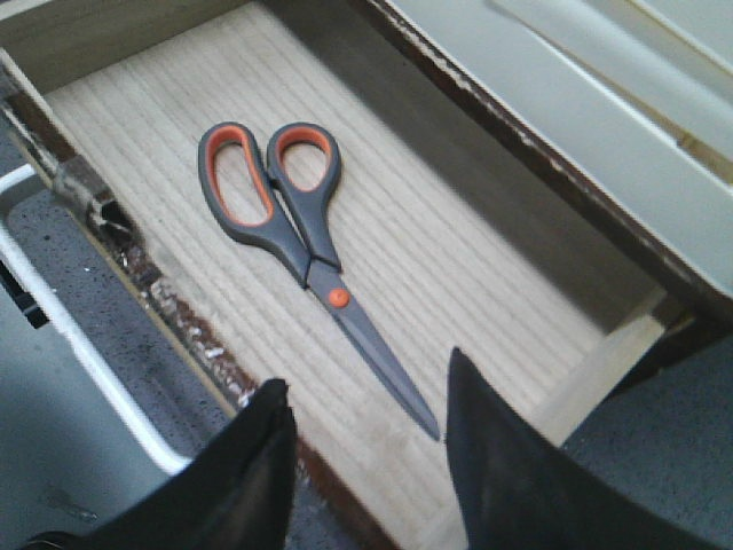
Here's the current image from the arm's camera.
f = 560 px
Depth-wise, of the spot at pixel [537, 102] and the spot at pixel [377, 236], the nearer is the spot at pixel [537, 102].
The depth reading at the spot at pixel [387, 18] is 0.264 m.
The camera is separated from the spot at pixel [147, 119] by 0.312 m.
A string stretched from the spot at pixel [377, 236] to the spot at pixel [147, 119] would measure 0.142 m.
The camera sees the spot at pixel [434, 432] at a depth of 0.247 m.
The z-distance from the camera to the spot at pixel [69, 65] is 0.304 m.
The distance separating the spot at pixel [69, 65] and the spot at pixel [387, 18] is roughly 0.173 m.
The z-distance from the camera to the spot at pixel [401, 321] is 0.279 m.
